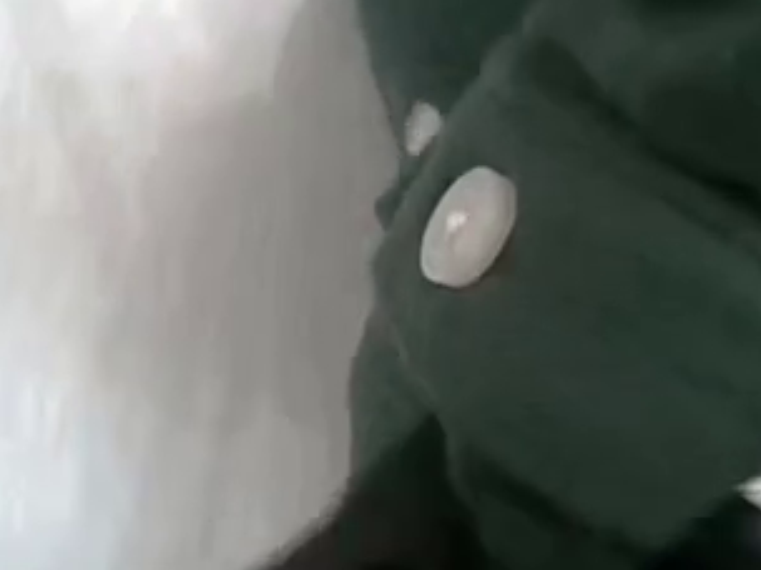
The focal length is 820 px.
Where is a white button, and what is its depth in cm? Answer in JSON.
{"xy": [468, 232], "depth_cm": 8.3}
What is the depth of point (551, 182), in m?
0.078
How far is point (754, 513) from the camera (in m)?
0.071
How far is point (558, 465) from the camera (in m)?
0.073
